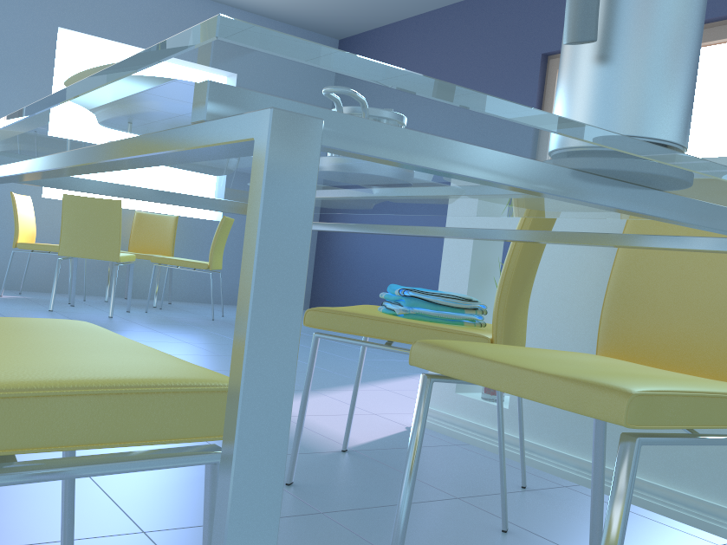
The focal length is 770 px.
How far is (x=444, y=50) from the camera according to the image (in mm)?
5883

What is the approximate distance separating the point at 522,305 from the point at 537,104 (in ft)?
12.5

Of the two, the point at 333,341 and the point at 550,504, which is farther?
the point at 333,341

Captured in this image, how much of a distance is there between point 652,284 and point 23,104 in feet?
17.6

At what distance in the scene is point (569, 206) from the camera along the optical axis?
0.94 m

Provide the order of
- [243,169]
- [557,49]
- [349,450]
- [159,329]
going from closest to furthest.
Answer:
[243,169], [349,450], [159,329], [557,49]

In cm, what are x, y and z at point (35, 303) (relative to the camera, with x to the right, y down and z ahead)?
(-209, 20, 482)

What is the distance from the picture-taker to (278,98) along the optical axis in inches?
18.9

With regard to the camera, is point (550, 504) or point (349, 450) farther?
point (349, 450)

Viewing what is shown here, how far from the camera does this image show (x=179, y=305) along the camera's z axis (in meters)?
6.00

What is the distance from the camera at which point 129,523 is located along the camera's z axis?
128 cm

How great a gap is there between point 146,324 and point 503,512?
327cm

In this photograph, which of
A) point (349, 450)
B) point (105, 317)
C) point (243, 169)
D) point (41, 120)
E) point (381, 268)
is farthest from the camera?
point (381, 268)

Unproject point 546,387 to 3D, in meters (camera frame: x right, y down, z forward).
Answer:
(0.22, 0.14, 0.91)

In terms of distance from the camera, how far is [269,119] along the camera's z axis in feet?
1.26

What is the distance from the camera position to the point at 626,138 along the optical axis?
0.54m

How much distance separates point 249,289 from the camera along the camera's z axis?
0.39 metres

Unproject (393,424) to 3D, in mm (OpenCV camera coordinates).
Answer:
(93, 470, 2362)

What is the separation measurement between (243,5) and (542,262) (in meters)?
5.05

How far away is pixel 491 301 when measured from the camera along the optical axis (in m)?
2.37

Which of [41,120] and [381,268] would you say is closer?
[41,120]

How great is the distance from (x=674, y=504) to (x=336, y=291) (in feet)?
17.0

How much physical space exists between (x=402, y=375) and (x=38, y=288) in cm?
346
